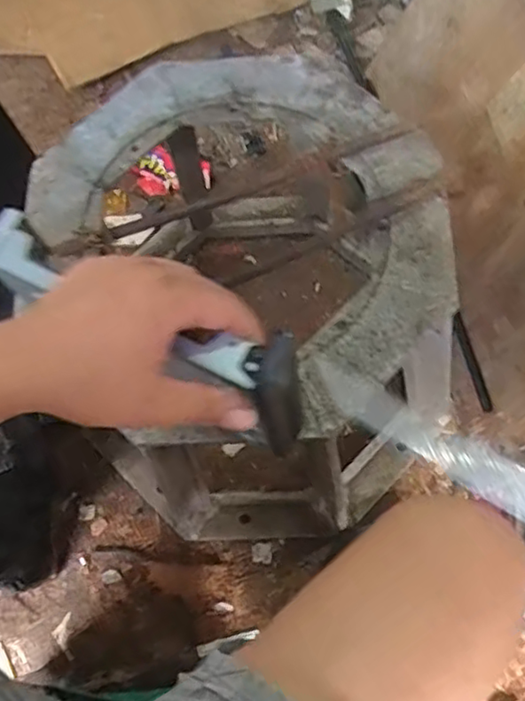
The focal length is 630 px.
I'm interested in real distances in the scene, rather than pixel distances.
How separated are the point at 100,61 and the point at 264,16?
0.299 metres

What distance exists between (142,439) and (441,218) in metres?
0.326

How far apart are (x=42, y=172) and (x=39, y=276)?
28.8cm

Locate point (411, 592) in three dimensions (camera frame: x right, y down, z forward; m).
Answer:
(0.084, 0.135, 0.346)

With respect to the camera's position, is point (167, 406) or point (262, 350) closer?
point (167, 406)

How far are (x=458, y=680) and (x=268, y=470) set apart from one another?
1.779 ft

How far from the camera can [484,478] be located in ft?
2.686

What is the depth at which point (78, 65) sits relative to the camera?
3.742ft

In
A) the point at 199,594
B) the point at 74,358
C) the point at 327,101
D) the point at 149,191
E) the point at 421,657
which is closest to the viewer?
the point at 74,358

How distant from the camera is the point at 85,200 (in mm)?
608

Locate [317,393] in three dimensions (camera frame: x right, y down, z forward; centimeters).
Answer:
(4.7, 3.6, 52.9)

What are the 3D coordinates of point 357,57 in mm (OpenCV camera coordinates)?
(166, -508, 1113)

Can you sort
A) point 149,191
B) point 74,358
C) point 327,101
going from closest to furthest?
1. point 74,358
2. point 327,101
3. point 149,191

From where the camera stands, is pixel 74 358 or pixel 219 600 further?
pixel 219 600

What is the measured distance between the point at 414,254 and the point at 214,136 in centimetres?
59.3

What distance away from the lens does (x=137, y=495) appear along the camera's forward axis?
86.1 centimetres

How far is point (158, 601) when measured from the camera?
808mm

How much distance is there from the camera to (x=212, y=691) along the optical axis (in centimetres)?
39.0

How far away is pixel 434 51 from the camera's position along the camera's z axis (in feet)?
2.909

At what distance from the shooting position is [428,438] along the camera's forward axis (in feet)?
2.756

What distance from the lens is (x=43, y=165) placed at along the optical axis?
626 millimetres

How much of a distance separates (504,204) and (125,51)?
73.3cm

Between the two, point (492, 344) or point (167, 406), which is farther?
point (492, 344)
